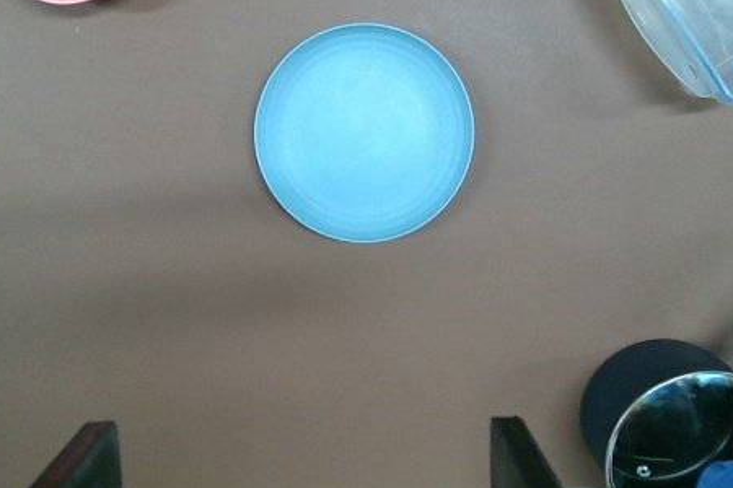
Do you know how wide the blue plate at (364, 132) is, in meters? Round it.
Just about 0.20 m.

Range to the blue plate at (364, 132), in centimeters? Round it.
It's about 59 cm away.

